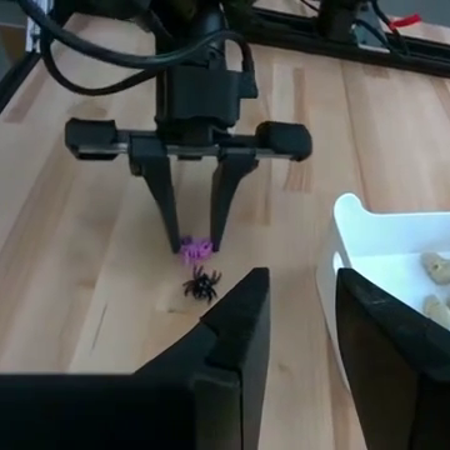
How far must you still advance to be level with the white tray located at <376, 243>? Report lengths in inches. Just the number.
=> 8.9
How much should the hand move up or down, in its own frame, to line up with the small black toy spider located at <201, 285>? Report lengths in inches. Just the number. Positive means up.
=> -4.0
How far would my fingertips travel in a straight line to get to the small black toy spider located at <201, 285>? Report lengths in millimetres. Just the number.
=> 222
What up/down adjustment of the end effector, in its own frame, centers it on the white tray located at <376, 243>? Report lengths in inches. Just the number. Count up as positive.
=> -3.2
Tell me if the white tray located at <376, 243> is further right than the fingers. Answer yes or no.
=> Yes
